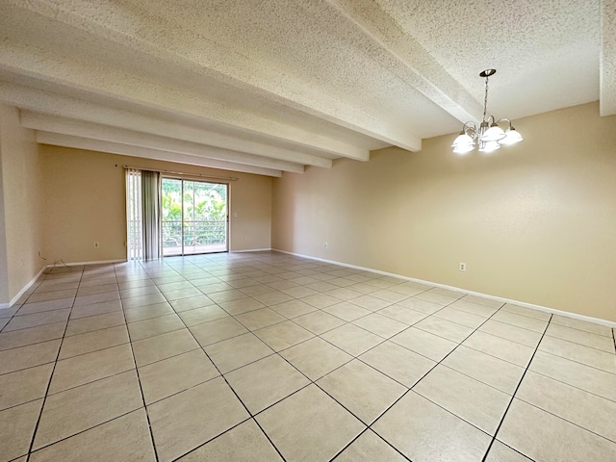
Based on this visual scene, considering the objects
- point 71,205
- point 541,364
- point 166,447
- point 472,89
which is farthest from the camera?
point 71,205

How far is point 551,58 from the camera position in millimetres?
2047

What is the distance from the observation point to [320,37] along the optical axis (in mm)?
1856

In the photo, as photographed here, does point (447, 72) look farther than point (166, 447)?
Yes

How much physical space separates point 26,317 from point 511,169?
19.7 ft

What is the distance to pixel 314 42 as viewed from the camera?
192 centimetres

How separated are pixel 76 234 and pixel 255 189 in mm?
4347

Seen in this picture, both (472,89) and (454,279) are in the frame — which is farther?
(454,279)

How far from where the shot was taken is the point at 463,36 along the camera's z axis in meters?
1.83

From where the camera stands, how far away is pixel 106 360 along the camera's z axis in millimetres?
1919

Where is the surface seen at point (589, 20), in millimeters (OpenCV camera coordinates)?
(1855, -1386, 1637)

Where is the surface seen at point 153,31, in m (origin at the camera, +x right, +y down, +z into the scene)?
(-1.08, -1.39, 1.73)

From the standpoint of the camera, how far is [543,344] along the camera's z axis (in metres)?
2.33

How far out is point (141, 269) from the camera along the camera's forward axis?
4953mm

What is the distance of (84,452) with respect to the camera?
1178 mm

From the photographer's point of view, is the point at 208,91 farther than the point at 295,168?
No

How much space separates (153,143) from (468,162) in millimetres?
5138

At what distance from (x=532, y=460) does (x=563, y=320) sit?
251 cm

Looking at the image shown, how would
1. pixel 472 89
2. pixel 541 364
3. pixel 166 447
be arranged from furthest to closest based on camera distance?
pixel 472 89 → pixel 541 364 → pixel 166 447

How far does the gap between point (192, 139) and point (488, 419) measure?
445cm

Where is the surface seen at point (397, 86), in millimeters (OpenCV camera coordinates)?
(925, -1489, 2553)

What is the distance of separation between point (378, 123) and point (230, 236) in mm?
5439

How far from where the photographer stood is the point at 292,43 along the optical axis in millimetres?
1941
